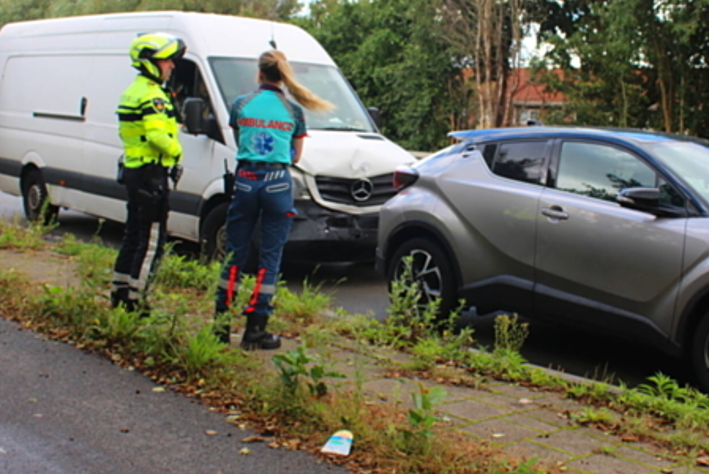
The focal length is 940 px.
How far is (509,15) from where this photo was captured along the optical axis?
32.6m

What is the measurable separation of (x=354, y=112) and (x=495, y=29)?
23687 millimetres

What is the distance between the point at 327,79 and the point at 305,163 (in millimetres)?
1987

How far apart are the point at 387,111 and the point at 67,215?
2423cm

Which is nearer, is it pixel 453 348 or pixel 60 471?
pixel 60 471

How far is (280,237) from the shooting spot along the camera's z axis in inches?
239

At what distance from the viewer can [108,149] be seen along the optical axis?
11.1 m

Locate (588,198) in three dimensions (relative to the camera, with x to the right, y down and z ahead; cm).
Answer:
(166, -27, 654)

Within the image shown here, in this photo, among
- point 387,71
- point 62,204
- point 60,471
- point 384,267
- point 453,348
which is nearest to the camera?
point 60,471

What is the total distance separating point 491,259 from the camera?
23.0 feet

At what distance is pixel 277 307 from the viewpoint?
284 inches

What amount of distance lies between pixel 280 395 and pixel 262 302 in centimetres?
121

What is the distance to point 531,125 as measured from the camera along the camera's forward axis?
779cm

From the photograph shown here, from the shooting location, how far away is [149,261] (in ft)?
21.2

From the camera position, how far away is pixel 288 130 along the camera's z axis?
19.7ft

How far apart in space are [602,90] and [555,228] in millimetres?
23105

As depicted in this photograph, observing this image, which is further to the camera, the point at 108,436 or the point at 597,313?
the point at 597,313

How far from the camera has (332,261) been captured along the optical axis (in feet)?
30.3

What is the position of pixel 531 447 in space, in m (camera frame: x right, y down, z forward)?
(0.85, 1.01, 4.48)

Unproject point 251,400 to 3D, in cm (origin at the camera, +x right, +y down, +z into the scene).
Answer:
(-54, 87, 507)

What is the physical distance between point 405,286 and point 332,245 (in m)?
1.95

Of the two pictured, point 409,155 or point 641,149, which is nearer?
point 641,149

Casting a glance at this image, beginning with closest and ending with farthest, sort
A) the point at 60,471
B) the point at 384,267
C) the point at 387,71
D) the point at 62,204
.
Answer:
the point at 60,471 < the point at 384,267 < the point at 62,204 < the point at 387,71
